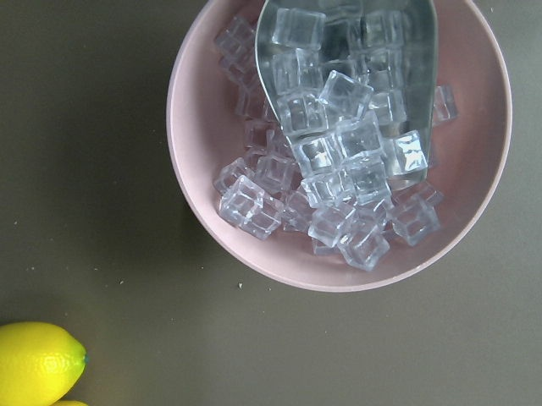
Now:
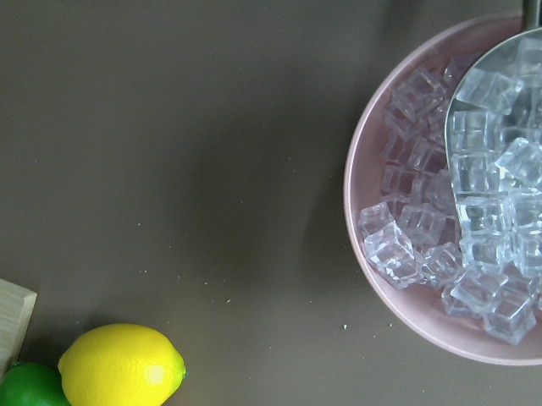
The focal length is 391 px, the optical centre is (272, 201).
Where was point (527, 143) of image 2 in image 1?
[339, 75]
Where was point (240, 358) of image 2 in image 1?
[144, 334]
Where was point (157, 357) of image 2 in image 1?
[48, 348]
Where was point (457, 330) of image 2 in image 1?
[320, 267]
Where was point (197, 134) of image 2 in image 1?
[55, 121]
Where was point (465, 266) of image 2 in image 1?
[312, 205]
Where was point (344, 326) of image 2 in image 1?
[239, 285]
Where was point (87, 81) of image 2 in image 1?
out of view
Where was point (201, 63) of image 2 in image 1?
[45, 47]
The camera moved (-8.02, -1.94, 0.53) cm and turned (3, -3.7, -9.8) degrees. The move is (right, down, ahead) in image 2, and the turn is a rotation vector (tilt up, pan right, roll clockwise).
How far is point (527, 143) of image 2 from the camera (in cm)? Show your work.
Match in image 1: (339, 75)
Lens distortion: small
Corrected for the turn = (339, 75) rotated by (-3, 3.7, 9.8) degrees = (383, 111)
Shift in x = 383 - 527 = -144 px
Pixels from centre = 383 - 272 = 111 px
Depth = (focal length × move right - pixels from centre × move ahead) / shift = (391 × (-8.02) - 111 × 0.53) / (-144) = (-3135.82 - 58.83) / (-144) = -3194.65 / (-144) = 22.2 cm
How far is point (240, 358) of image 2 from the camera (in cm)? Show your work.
Match in image 1: (144, 334)
Lens distortion: small
Corrected for the turn = (144, 334) rotated by (-3, 3.7, 9.8) degrees = (147, 332)
Shift in x = 147 - 240 = -93 px
Pixels from centre = 147 - 272 = -125 px
Depth = (focal length × move right - pixels from centre × move ahead) / shift = (391 × (-8.02) - (-125) × 0.53) / (-93) = (-3135.82 - (-66.25)) / (-93) = -3069.57 / (-93) = 33.0 cm
